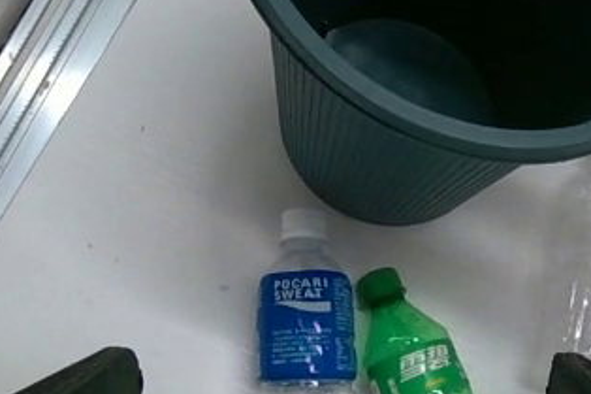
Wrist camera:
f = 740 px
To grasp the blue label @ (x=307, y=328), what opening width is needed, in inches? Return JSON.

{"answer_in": 2.3}

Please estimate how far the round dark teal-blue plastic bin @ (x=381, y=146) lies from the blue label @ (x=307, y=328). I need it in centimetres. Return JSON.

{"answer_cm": 14.3}

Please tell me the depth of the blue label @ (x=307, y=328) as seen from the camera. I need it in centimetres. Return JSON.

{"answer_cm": 45.9}

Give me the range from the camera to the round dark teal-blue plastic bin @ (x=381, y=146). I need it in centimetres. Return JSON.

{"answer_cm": 36.1}

